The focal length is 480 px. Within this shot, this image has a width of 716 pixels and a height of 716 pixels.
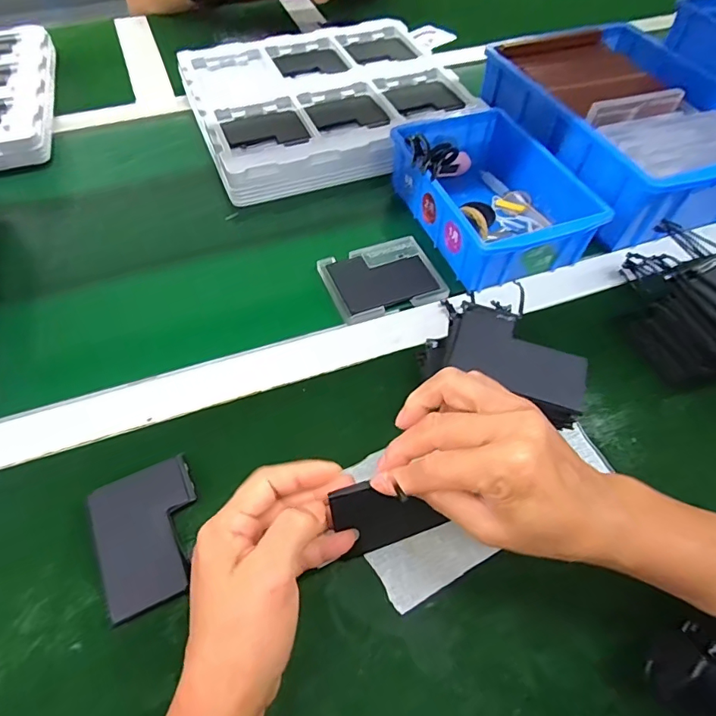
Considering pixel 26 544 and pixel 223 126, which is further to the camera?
pixel 223 126

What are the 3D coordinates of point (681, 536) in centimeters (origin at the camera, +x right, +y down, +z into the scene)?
(16.1, 8.9, 24.9)

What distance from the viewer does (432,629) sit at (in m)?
0.290

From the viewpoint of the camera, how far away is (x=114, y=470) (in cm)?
33.0

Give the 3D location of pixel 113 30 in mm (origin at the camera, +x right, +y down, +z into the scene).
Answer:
(-385, -511, 750)

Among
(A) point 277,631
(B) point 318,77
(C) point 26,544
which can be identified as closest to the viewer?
(A) point 277,631

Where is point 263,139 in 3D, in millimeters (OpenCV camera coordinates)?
(-107, -241, 537)

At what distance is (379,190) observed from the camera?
0.544m

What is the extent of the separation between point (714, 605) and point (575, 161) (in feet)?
1.336

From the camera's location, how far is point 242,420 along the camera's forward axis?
364 mm

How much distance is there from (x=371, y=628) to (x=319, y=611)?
0.107 feet

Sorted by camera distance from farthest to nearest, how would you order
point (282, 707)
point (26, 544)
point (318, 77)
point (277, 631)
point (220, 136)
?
point (318, 77) > point (220, 136) > point (26, 544) > point (282, 707) > point (277, 631)

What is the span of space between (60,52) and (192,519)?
2.489 feet

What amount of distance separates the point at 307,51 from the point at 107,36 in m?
0.336

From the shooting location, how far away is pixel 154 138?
574mm

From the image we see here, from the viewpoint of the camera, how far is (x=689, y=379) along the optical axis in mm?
391

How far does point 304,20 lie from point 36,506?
829 millimetres

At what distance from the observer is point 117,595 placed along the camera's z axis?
0.280m

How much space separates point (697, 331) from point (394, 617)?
1.014 feet

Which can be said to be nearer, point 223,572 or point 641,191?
point 223,572

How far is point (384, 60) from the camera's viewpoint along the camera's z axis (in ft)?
2.105

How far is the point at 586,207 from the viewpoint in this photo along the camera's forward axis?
0.460 metres

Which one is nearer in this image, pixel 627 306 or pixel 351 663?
pixel 351 663
